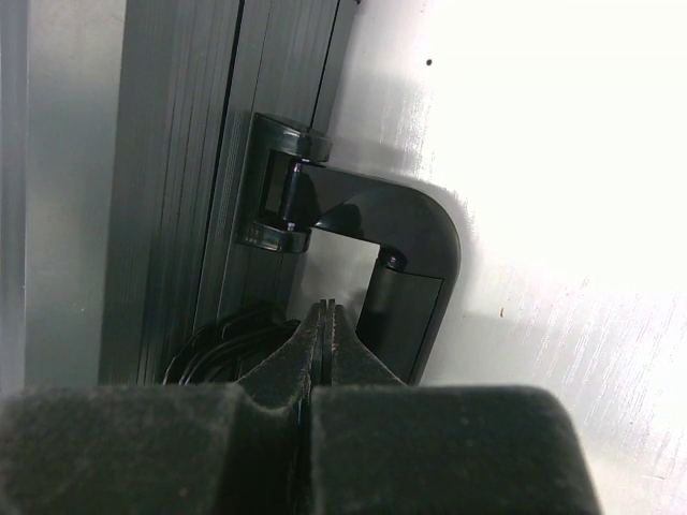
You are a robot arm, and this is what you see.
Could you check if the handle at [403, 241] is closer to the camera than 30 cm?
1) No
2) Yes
2)
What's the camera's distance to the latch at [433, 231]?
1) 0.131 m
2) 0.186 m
1)
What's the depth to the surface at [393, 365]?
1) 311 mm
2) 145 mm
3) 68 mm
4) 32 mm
2)
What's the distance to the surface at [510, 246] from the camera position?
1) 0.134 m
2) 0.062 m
1)
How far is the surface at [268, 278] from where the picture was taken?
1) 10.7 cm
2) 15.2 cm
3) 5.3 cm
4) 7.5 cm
2)
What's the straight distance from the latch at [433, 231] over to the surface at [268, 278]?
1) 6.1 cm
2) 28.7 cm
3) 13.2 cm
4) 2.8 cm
1)
